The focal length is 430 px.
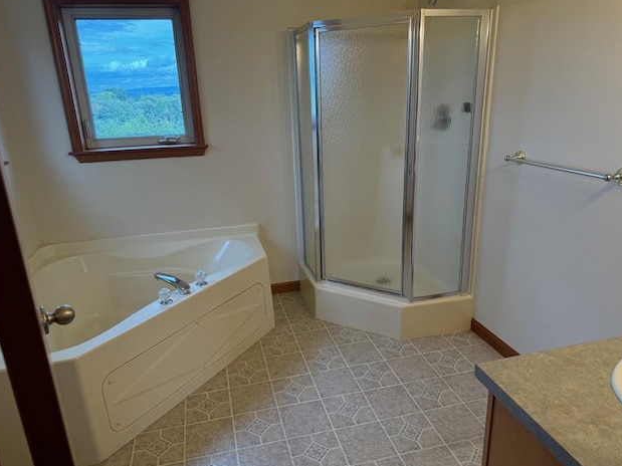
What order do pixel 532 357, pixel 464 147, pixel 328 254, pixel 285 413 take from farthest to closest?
pixel 328 254 > pixel 464 147 > pixel 285 413 > pixel 532 357

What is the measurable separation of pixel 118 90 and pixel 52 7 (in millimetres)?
514

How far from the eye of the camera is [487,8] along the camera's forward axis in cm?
216

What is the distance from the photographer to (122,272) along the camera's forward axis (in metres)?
2.75

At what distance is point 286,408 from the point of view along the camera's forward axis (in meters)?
2.05

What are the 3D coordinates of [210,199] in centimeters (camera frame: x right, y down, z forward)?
(-68, -23, 293)

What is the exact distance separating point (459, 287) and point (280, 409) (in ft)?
4.23

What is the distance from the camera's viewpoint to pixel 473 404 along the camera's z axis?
202 cm

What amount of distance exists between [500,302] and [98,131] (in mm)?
2582

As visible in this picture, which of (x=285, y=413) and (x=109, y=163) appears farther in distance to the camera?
(x=109, y=163)

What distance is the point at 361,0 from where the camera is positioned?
9.12ft

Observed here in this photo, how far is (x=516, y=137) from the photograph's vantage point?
2.08 meters

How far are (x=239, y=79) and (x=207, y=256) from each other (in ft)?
3.84

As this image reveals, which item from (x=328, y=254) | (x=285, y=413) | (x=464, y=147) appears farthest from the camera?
(x=328, y=254)

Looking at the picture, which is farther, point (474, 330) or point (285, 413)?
point (474, 330)

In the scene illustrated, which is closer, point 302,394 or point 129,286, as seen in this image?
point 302,394

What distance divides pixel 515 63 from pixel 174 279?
195cm

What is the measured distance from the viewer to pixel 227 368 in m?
2.37

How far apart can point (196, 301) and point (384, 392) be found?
1030mm

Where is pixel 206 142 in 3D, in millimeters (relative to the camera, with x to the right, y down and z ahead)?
(-677, -590, 2795)

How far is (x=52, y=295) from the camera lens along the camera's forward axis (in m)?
2.48

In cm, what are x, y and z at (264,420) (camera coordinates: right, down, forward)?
(-21, 86, 198)

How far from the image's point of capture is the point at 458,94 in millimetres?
2349
